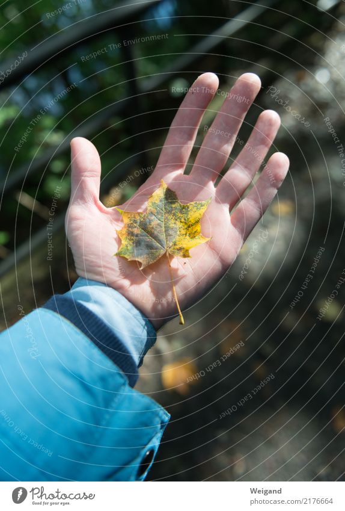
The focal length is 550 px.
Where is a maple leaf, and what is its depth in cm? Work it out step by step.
Pixel: (161, 230)
Edge pixels: (116, 255), (210, 198)
Apparent span = √((210 - 116)² + (255 - 198)²) = 110 px
True span ≈ 8.0 cm
Depth = focal length · true span / apparent span = 550 · 8.0 / 110 = 40.0 cm
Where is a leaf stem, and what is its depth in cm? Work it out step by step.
Pixel: (175, 292)
Edge pixels: (166, 252), (182, 324)
Apparent span = √((182 - 166)² + (324 - 252)²) = 74 px
True span ≈ 5.2 cm
Depth = focal length · true span / apparent span = 550 · 5.2 / 74 = 38.6 cm
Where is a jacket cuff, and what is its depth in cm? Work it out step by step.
Pixel: (108, 322)
Edge pixels: (68, 291), (144, 355)
Apparent span = √((144 - 68)² + (355 - 291)²) = 99 px
True span ≈ 6.8 cm
Depth = focal length · true span / apparent span = 550 · 6.8 / 99 = 37.8 cm
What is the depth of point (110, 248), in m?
0.391
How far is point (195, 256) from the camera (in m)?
0.413
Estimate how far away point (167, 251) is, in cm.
39.8
